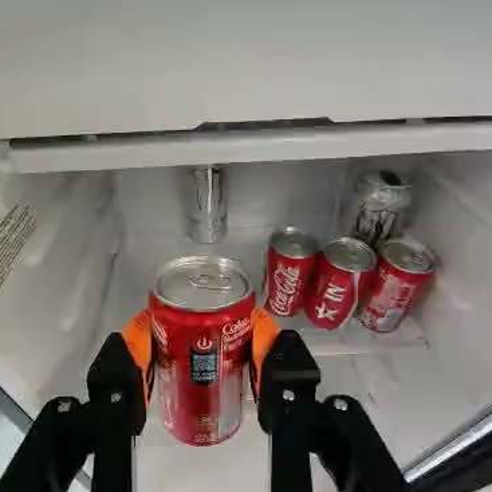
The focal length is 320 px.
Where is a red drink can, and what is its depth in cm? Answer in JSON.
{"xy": [405, 270], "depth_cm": 32.2}
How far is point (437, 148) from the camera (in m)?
0.213
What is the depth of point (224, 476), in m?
0.600
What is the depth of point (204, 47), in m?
0.161
